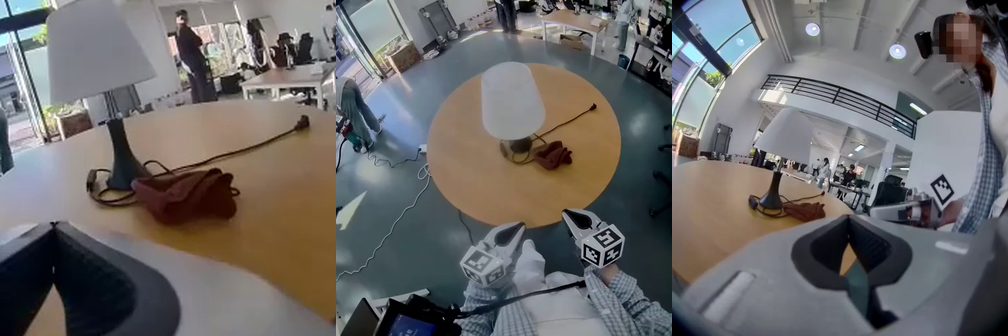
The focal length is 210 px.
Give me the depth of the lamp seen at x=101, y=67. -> about 0.9 ft
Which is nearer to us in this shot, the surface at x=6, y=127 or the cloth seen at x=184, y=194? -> the cloth seen at x=184, y=194
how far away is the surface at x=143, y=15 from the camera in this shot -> about 12.5 ft
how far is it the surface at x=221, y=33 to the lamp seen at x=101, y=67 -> about 18.8 ft
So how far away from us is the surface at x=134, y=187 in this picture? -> about 1.1 ft
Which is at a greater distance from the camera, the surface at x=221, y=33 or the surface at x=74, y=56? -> the surface at x=221, y=33
